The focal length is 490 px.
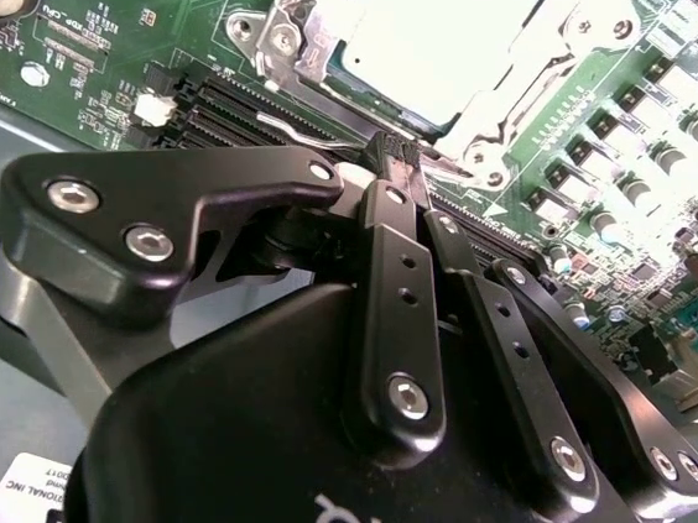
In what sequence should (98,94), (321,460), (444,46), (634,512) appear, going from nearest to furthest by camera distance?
(321,460) → (634,512) → (444,46) → (98,94)

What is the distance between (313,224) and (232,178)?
0.081ft

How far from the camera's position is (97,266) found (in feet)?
0.225

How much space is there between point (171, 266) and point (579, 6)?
0.414 feet

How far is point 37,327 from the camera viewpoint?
74 mm

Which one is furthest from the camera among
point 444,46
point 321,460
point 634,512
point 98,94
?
point 98,94

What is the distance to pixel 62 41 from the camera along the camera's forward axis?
14.8cm

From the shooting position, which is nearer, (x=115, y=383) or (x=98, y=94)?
(x=115, y=383)

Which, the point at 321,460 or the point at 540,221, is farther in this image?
the point at 540,221

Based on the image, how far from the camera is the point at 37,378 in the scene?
83 mm

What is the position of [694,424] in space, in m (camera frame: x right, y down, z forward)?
(0.131, 0.062, 0.183)

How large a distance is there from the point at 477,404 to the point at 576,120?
110 millimetres

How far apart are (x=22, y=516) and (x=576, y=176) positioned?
170mm

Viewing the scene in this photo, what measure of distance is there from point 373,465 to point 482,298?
0.048 m

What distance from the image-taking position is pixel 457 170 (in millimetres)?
165

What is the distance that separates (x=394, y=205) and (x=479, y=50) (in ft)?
0.178

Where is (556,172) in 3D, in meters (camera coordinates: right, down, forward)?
(0.070, -0.030, 0.165)

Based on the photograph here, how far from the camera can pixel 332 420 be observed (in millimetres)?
69

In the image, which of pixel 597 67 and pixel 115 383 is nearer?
pixel 115 383

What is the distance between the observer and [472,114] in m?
0.148

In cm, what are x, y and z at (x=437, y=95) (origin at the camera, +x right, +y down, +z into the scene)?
(2.6, -4.9, 14.4)

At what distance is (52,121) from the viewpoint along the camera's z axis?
16.4 cm

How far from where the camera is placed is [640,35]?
138mm
